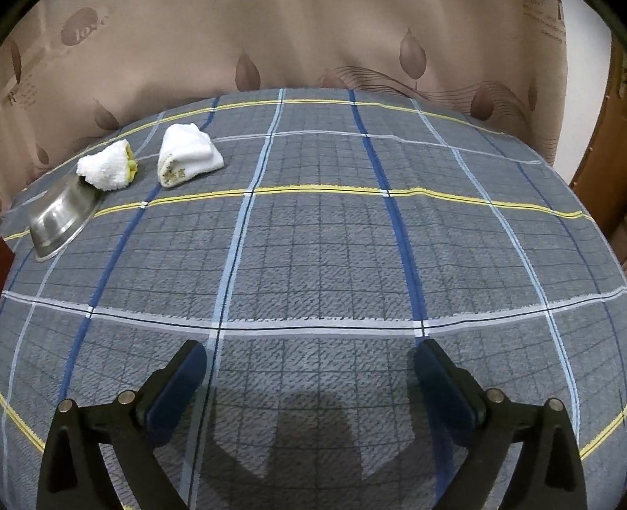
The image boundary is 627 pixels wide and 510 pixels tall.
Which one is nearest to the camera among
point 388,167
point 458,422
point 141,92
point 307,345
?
point 458,422

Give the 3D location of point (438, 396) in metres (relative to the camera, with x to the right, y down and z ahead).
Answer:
(0.047, 0.052, 0.077)

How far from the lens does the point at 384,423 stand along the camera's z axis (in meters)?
0.085

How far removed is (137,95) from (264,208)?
1.261ft

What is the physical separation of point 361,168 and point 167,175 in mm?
172

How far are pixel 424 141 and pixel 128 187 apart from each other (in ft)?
1.103

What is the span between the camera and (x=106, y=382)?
92 mm

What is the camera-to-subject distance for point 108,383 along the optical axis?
3.60 inches

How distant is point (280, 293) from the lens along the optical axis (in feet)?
0.427

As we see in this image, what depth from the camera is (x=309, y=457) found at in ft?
0.251

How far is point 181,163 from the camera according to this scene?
196 millimetres

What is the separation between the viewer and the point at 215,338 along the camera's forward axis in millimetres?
114

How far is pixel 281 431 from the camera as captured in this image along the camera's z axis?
0.084 m

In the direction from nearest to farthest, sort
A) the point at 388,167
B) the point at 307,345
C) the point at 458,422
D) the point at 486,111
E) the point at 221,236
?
the point at 458,422, the point at 307,345, the point at 221,236, the point at 388,167, the point at 486,111

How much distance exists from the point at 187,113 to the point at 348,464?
17.51 inches

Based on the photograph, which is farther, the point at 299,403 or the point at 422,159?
the point at 422,159

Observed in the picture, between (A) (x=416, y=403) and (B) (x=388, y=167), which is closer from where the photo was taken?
(A) (x=416, y=403)

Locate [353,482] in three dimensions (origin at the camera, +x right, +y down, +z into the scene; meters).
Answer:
(0.016, 0.087, 0.068)

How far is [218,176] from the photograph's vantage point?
211 millimetres

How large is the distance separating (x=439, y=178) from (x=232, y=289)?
0.642ft

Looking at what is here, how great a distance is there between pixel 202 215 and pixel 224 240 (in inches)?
1.44

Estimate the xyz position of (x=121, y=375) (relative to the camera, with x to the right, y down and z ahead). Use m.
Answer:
(-0.103, 0.062, 0.096)

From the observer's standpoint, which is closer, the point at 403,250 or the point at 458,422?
the point at 458,422
